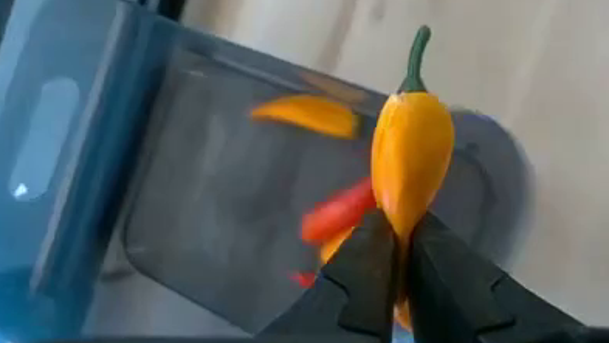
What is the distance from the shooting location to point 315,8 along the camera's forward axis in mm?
246

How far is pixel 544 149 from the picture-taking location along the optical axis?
0.664ft

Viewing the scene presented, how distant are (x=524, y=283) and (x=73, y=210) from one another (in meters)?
0.218

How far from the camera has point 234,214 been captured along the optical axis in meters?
0.259

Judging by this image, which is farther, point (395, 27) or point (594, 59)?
point (395, 27)

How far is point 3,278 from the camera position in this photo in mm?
248

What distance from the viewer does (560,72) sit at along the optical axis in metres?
0.201

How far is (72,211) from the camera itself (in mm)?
265

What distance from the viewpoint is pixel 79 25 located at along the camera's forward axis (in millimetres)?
210

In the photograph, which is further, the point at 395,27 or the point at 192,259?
the point at 192,259

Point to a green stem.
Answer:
(416, 69)

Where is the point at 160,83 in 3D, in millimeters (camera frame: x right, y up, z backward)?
(-76, 48, -276)

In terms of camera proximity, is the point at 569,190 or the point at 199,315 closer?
the point at 569,190

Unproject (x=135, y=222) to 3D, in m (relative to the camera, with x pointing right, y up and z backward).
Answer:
(-0.090, -0.027, -0.283)

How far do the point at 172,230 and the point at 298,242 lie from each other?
0.236ft

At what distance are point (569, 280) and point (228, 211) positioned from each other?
0.161 meters

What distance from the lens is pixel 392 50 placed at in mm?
230
